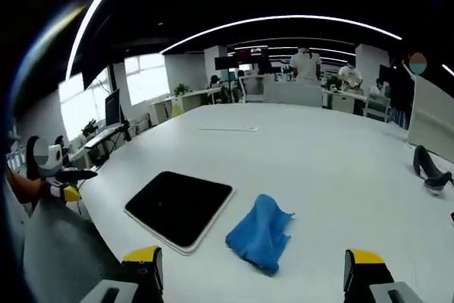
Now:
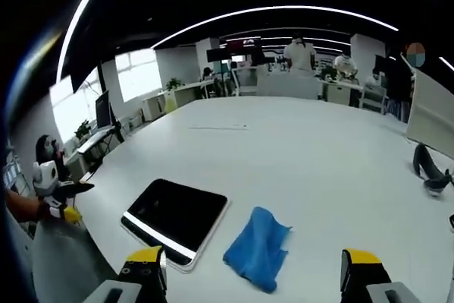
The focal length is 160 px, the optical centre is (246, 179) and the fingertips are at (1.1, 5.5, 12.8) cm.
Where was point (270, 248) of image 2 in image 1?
[272, 232]
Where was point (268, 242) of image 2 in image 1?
[271, 227]
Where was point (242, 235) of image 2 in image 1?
[245, 219]
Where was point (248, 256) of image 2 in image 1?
[251, 239]
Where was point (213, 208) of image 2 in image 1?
[218, 196]
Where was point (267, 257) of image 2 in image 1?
[269, 241]
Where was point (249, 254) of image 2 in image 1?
[252, 237]
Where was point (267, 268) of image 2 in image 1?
[270, 251]
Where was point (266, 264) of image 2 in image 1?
[269, 247]
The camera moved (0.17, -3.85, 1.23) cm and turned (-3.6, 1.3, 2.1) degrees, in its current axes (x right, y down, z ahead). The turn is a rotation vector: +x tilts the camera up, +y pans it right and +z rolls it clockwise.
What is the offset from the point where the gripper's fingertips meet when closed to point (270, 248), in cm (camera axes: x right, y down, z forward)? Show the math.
Same point in image 1: (272, 232)
Lens distortion: too large to triangulate
Estimated depth ≈ 21.3 cm
Right of the camera ≈ 3.4 cm
Down from the camera ≈ 9.9 cm
Offset = (right, down, depth) - fingertips = (3.4, 9.9, 21.3) - (1.1, 5.5, 12.8) = (2.3, 4.4, 8.5) cm
Would the fingertips close on that exact spot? no
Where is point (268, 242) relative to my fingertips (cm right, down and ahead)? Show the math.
Same point in image 1: (271, 227)
Lens distortion: too large to triangulate
Estimated depth ≈ 21.6 cm
Right of the camera ≈ 3.2 cm
Down from the camera ≈ 9.1 cm
Offset = (right, down, depth) - fingertips = (3.2, 9.1, 21.6) - (1.1, 5.5, 12.8) = (2.1, 3.6, 8.8) cm
Would the fingertips close on that exact spot? no
